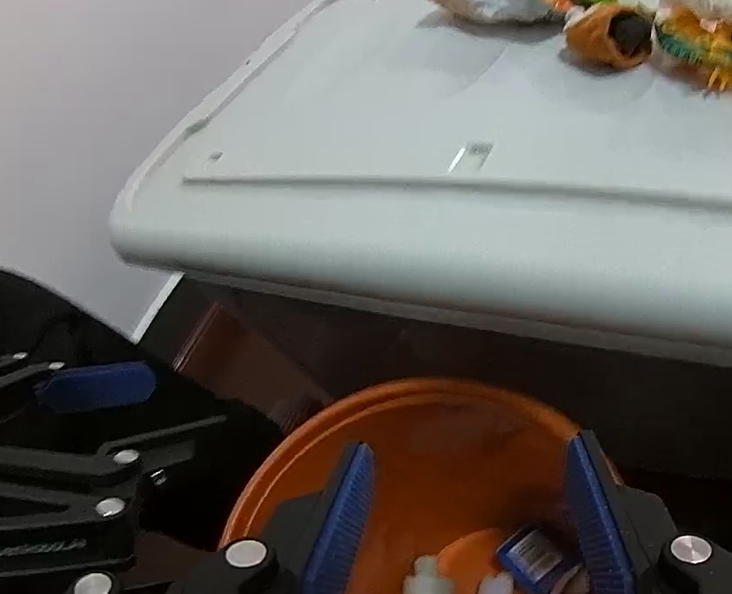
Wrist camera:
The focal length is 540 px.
Is distance camera to the surface at (313,326) smaller than 0.2 meters? Write 1 for yes and 0 for no. Answer: 0
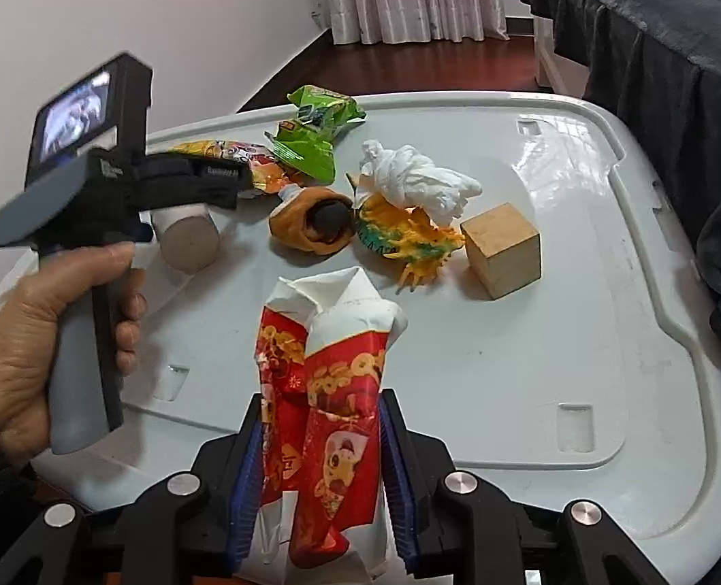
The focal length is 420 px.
Is distance camera to the surface at (625,116) smaller than 0.5 meters? Write 1 for yes and 0 for no. Answer: 1
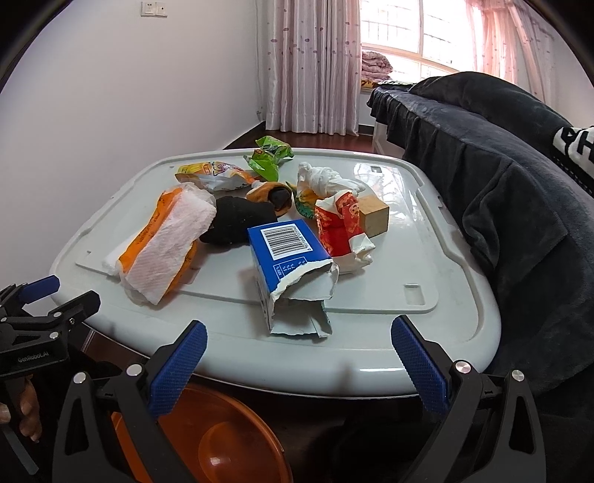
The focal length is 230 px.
Is distance camera to the surface at (463,292) smaller than 0.3 meters? Write 1 for yes and 0 for no. Answer: 1
